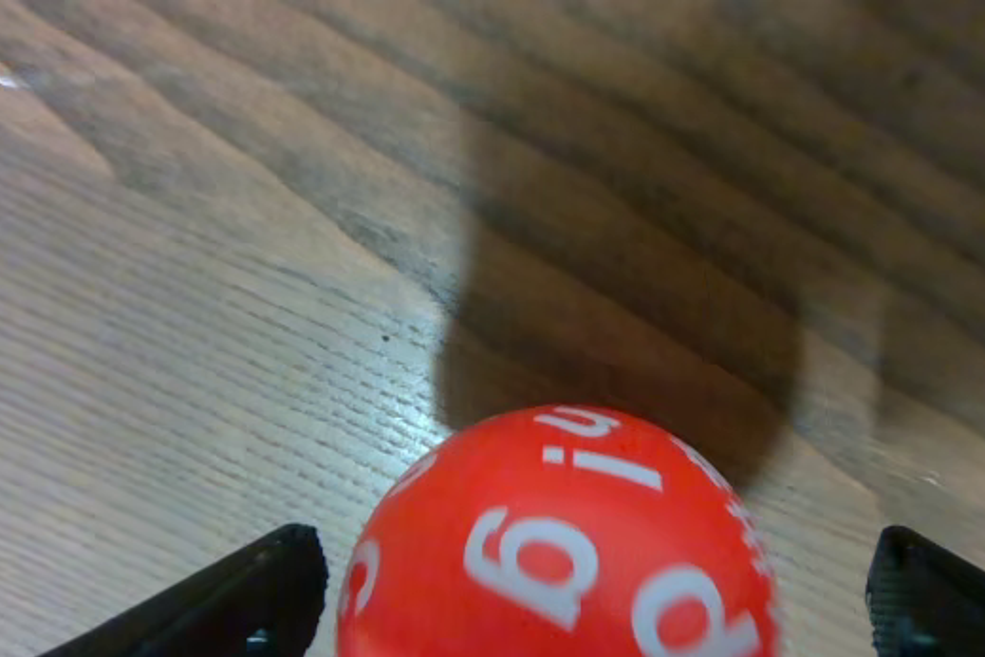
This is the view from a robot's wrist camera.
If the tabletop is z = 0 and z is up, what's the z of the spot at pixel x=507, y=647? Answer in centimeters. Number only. 5.8
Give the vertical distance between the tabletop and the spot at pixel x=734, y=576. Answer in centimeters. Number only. 4.6
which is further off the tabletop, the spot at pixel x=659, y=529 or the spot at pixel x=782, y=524 spot at pixel x=659, y=529
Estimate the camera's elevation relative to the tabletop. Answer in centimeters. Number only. 11.2
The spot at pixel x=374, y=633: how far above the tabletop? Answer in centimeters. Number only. 5.4
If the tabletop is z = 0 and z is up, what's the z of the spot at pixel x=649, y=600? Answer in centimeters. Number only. 5.3
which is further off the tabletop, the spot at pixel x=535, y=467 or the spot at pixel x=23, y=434 spot at pixel x=535, y=467
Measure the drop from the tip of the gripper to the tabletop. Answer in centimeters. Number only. 3.1
